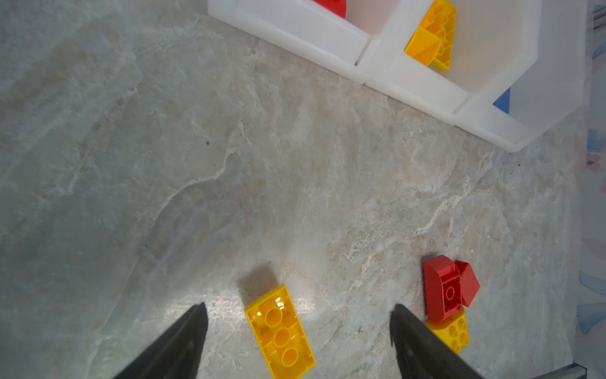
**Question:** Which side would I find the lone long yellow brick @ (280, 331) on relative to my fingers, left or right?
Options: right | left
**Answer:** left

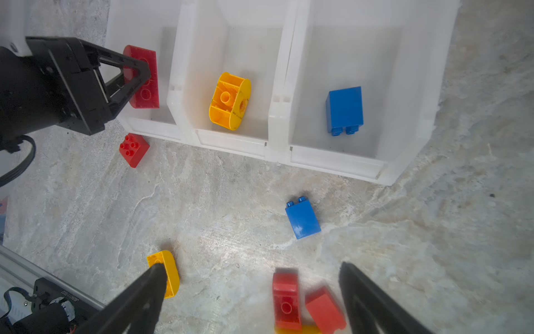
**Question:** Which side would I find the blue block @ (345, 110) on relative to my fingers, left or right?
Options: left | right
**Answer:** right

